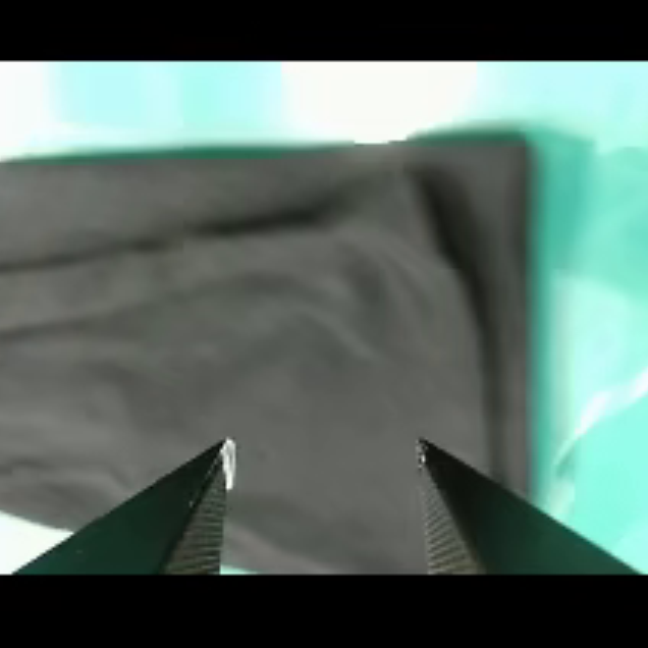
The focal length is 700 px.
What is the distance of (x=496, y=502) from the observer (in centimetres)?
12.5

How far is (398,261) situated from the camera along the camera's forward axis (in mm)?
249

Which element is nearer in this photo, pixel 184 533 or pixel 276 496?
pixel 184 533

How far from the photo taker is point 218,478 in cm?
15.0

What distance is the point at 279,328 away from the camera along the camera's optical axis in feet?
0.924

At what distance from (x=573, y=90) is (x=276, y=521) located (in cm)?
22.4

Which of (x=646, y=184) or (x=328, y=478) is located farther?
(x=328, y=478)

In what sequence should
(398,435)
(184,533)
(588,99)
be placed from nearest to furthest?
(184,533)
(588,99)
(398,435)

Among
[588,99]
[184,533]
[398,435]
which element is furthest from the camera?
[398,435]

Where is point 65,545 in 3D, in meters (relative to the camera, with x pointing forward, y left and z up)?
(0.110, 0.042, -0.036)

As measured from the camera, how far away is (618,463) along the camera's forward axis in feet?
0.817

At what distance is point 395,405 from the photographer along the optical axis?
27.6 centimetres

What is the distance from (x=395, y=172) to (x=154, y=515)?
0.152m

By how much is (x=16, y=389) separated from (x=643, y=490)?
29.8 centimetres

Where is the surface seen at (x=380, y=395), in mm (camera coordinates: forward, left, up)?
(277, -22, -28)

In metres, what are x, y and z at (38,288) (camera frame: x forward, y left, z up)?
(0.326, 0.135, 0.017)

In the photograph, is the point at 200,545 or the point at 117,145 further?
the point at 117,145

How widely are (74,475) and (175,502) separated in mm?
284

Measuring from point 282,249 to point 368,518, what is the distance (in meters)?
0.127

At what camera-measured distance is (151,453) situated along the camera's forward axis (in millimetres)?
347

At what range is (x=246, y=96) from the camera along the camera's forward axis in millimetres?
247

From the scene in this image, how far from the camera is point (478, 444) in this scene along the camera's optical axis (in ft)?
0.880

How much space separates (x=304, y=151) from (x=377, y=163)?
27 mm
